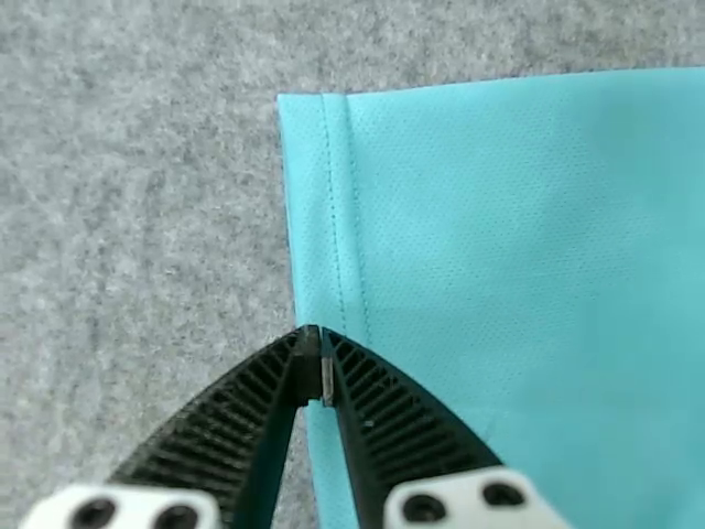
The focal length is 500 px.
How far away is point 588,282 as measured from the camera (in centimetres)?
14.0

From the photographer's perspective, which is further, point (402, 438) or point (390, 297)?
point (390, 297)

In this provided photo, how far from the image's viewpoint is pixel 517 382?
139 mm

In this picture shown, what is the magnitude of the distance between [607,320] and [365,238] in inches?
2.80

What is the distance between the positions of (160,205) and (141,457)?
0.081 metres

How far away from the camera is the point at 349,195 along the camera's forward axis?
139 mm

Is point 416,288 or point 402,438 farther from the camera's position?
point 416,288

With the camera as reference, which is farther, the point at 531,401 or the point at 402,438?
the point at 531,401

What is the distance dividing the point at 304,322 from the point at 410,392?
0.048 metres

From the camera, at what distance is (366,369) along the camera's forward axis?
109 mm

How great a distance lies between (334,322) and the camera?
5.43 inches

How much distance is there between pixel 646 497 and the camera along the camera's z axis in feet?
0.448

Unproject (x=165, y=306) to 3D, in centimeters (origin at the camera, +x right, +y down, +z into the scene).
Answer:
(-5.0, 1.4, 14.5)

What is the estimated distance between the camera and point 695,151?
0.141 m

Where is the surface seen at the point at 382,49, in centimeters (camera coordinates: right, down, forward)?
(1.3, -6.2, 14.9)

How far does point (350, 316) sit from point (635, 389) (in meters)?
0.081

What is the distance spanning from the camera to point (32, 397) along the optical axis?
14.4 cm

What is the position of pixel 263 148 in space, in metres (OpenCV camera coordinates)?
(-0.022, -0.032, 0.147)

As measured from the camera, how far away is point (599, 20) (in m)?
0.153

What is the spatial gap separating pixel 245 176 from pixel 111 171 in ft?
0.125

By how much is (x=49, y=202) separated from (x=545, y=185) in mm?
142
